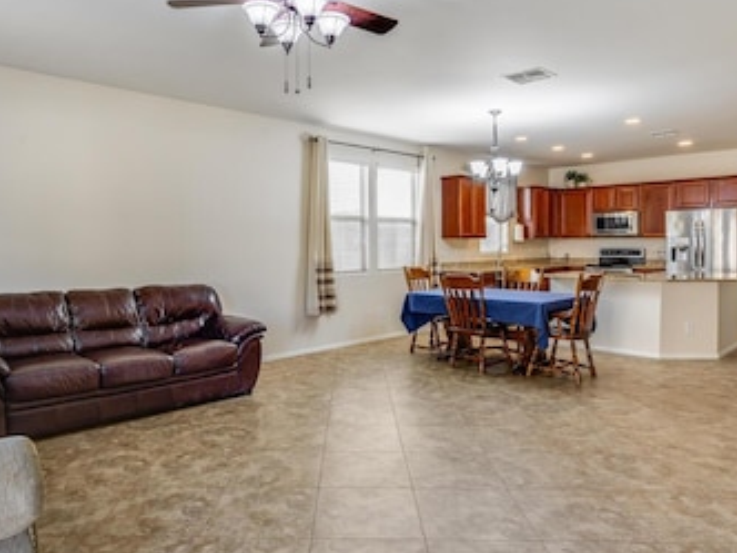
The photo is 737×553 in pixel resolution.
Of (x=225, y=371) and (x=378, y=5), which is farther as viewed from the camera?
(x=225, y=371)

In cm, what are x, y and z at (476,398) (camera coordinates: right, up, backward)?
(85, -97, -464)

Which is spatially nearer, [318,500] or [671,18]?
[318,500]

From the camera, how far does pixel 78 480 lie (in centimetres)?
298

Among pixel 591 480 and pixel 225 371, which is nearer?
pixel 591 480

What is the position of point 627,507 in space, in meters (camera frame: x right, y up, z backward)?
(1.22, -1.09, -2.82)

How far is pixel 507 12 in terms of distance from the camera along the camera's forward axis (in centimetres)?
317

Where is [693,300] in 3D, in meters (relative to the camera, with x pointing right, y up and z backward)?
(3.41, -0.23, -6.17)

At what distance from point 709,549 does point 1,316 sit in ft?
14.3

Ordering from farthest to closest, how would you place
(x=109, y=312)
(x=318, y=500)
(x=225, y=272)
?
(x=225, y=272) → (x=109, y=312) → (x=318, y=500)

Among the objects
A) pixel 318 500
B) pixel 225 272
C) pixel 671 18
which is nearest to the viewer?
pixel 318 500

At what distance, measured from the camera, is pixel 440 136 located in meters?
6.98

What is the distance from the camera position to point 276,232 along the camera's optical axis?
601 centimetres

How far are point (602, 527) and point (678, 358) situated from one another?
418 cm

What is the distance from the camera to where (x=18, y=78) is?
412 cm

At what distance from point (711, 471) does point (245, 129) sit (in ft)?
15.6

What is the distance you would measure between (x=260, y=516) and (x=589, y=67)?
150 inches

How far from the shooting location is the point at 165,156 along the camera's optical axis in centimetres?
504

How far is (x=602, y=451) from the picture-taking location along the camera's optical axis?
139 inches

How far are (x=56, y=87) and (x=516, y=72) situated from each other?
3.72m

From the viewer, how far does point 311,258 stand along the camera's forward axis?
246 inches

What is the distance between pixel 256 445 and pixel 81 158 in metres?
2.87

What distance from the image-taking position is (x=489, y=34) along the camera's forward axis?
3.51m
